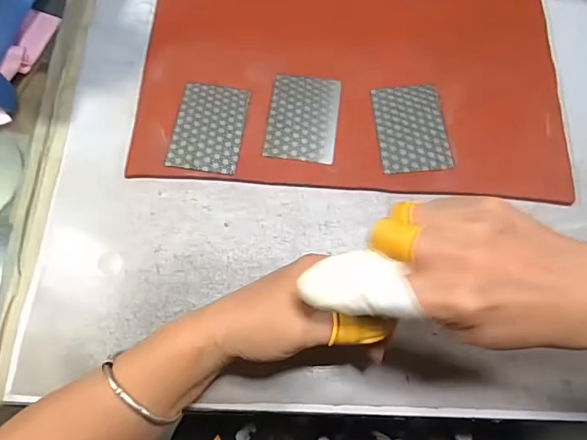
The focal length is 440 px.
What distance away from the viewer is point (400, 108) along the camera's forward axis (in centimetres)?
40.7

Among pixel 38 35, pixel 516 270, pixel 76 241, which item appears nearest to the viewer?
pixel 516 270

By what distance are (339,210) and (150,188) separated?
6.50 inches

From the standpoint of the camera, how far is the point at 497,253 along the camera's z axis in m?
0.209

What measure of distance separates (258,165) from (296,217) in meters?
0.056

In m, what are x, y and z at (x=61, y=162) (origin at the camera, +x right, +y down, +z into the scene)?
(-0.207, -0.051, 0.397)

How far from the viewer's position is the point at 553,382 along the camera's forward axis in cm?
33.3

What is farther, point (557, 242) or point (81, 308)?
point (81, 308)

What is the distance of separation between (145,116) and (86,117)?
5.6 cm

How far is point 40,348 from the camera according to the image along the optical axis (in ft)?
1.122

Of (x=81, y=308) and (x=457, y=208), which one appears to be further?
(x=81, y=308)

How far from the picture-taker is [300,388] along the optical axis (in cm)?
33.4

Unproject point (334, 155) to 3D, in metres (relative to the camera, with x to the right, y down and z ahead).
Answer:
(0.036, -0.057, 0.389)

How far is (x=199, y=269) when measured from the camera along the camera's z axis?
0.363 m

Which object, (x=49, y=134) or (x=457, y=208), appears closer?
(x=457, y=208)

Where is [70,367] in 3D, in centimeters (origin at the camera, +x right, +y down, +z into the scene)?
(-16.8, 11.2, 33.6)

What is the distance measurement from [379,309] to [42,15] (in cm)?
45.1

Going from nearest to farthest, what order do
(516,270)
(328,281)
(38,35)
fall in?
(516,270), (328,281), (38,35)

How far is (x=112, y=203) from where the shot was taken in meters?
0.381

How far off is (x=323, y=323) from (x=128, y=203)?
21.5 cm

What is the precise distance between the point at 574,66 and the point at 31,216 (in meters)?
0.520

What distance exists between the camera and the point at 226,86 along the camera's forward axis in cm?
41.4

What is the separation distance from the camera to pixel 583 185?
39.2 centimetres
